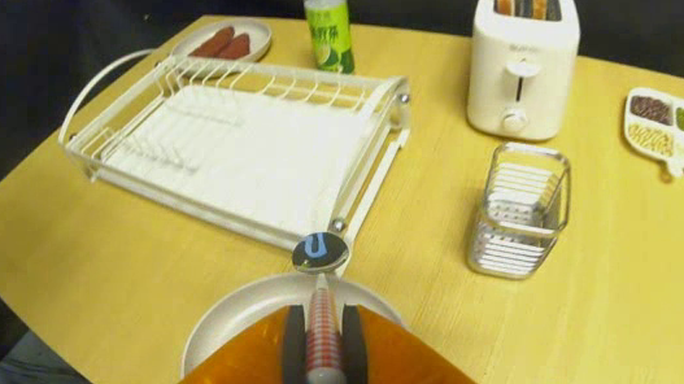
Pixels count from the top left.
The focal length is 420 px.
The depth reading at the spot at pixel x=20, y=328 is one hundred nine centimetres.
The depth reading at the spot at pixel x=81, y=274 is forty-four centimetres.
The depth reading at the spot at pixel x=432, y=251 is forty-one centimetres.
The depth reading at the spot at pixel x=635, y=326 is thirty-one centimetres.
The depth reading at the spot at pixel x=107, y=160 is fifty-seven centimetres.
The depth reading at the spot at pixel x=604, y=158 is forty-five centimetres.
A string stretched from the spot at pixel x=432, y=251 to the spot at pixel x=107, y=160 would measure forty-eight centimetres.
